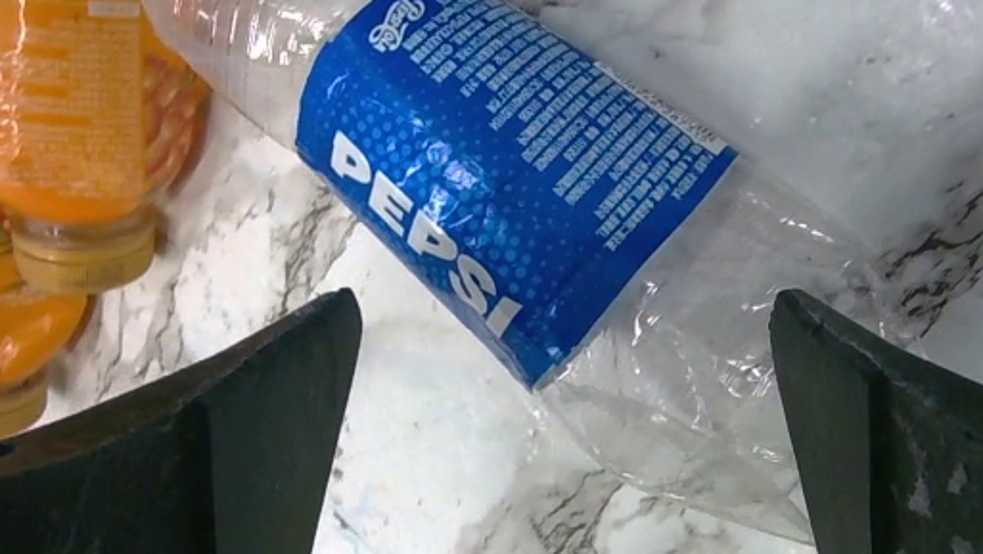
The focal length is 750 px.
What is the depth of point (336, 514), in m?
0.244
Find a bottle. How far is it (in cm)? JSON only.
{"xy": [579, 221], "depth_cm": 13.5}
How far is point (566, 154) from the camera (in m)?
0.139
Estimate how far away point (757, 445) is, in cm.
17.1
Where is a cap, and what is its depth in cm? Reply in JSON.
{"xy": [56, 265], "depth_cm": 23.6}
